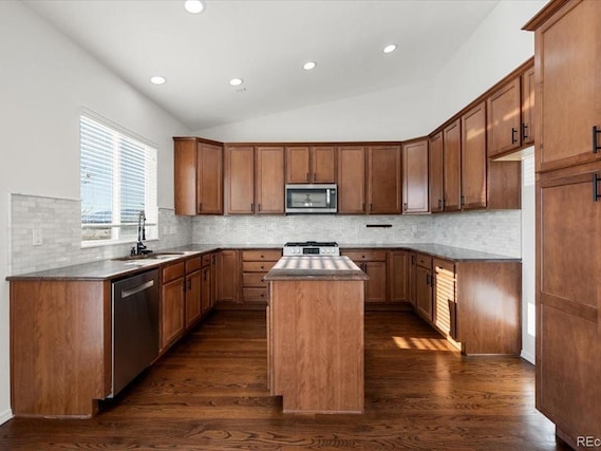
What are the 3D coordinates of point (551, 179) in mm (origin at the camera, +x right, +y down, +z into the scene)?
(1348, -249, 1634)

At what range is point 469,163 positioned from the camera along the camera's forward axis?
10.2 ft

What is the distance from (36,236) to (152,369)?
138 centimetres

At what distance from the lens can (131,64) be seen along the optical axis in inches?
115

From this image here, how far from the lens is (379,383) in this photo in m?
2.38

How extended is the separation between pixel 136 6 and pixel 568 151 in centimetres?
282

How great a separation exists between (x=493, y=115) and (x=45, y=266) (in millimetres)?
3777

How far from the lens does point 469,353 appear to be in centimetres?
285

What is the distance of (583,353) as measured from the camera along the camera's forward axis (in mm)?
1454

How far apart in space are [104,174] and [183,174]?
1.42 metres

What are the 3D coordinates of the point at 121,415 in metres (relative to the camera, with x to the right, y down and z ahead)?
(-1.16, 1.23, 2.05)

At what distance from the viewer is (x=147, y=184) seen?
388cm

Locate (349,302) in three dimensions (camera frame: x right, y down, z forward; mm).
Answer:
(317, 500, 2014)

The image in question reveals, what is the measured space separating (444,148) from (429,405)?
2.84 metres

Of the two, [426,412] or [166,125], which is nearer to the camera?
[426,412]

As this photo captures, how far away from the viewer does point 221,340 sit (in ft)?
11.0

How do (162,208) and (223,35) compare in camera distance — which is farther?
(162,208)

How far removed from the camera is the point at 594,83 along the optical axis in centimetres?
138

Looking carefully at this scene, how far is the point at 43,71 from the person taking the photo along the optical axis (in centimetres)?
228

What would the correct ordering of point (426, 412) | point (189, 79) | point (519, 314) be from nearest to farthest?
1. point (426, 412)
2. point (519, 314)
3. point (189, 79)

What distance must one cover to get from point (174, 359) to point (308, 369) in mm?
1518

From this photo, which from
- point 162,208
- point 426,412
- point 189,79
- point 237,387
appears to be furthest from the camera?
point 162,208

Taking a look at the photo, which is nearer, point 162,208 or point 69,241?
point 69,241
